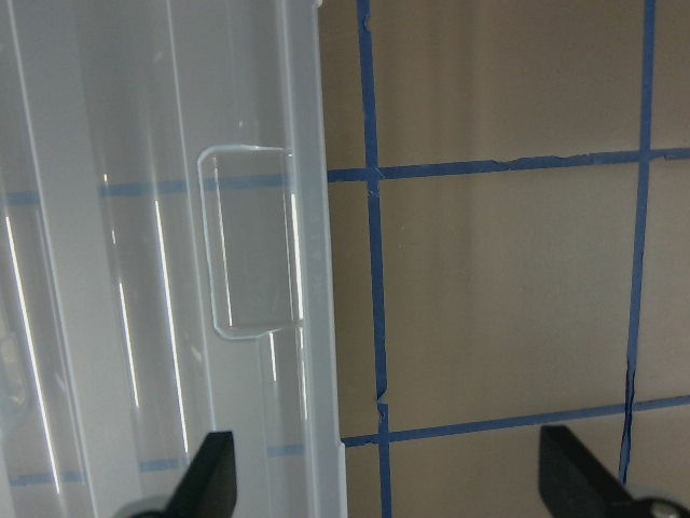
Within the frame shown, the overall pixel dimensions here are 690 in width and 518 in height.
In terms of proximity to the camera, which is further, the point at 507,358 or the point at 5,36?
the point at 507,358

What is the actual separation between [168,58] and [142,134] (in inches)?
2.34

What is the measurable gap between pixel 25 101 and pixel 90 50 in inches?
2.43

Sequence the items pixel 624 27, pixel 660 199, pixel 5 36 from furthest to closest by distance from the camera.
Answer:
pixel 660 199 → pixel 624 27 → pixel 5 36

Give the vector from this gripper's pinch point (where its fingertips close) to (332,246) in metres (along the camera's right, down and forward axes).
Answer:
(-0.024, -0.068, 0.258)

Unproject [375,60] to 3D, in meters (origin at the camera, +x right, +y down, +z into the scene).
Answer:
(0.022, -0.154, 0.391)

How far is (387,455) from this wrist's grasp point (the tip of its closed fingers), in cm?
33.0

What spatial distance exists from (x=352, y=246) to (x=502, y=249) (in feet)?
0.433

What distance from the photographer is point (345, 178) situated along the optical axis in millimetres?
407

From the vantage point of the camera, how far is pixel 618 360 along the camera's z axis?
471 mm

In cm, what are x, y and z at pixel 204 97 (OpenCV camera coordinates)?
(-10.9, -12.3, 38.3)

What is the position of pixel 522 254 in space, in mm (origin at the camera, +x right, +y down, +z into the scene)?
(153, -4, 438)

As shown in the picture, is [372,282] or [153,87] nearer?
[153,87]

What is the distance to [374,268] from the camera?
0.426m

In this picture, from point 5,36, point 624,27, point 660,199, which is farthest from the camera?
point 660,199

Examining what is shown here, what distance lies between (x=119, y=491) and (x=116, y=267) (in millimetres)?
203

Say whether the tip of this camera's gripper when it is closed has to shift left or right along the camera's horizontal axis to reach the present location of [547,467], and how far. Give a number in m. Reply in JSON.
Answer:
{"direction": "right", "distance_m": 0.044}

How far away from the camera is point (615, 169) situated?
16.99 inches

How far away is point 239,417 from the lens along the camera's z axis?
44.0 cm

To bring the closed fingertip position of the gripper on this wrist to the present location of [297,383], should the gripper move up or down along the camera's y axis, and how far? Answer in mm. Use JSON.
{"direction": "down", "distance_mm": 52}

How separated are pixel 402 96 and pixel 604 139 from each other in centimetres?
17.8

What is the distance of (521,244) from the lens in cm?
43.6

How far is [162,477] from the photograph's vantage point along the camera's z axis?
44.3 centimetres

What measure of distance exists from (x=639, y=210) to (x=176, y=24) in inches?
16.25

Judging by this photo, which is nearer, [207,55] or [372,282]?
[207,55]

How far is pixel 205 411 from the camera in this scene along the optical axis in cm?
43.6

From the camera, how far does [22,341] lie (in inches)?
15.87
